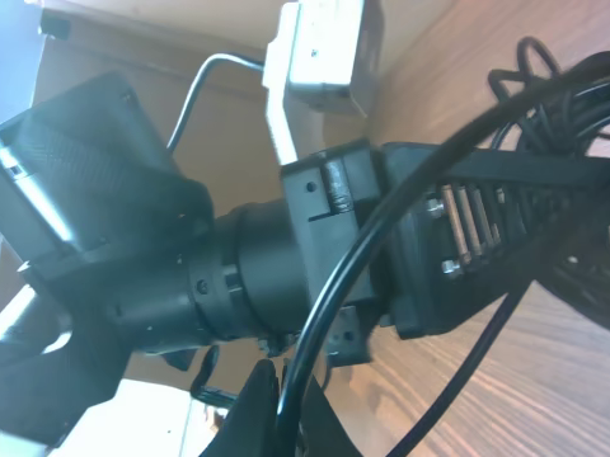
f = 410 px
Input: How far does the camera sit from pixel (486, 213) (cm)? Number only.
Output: 13.9
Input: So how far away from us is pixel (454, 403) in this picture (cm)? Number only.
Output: 45.5
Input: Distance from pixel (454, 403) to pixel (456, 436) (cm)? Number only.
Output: 3.3
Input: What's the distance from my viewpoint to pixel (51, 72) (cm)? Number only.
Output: 87.0
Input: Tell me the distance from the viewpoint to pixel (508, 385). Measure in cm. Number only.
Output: 38.7
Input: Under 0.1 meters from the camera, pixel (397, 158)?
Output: No.
